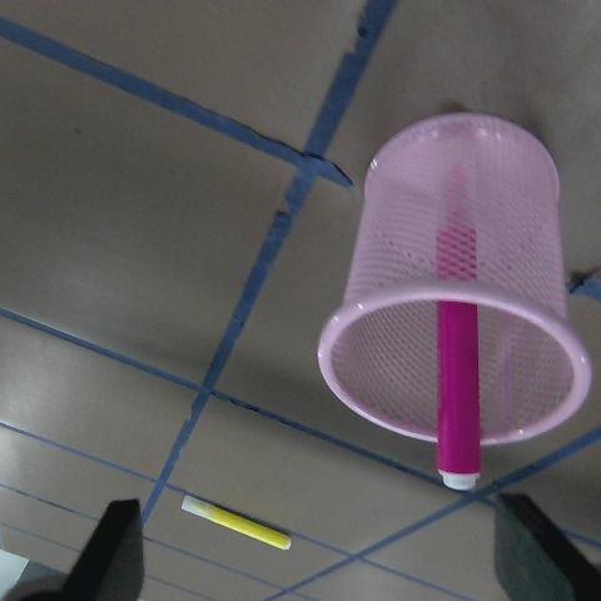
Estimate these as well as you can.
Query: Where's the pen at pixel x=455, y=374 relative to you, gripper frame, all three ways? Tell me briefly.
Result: 5.3 centimetres to the right, 2.6 centimetres up and 5.1 centimetres forward.
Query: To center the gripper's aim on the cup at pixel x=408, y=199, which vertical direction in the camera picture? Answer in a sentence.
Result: Move the hand up.
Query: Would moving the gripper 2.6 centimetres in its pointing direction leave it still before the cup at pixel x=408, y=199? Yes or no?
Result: Yes
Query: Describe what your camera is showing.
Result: A pink mesh cup with a magenta marker in it is on a grey surface crossed by strips of blue tape, with a yellow marker lying farther away and dark gripper fingertips at the lower edges.
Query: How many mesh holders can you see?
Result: One
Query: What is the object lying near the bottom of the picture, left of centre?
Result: A yellow marker with a white end
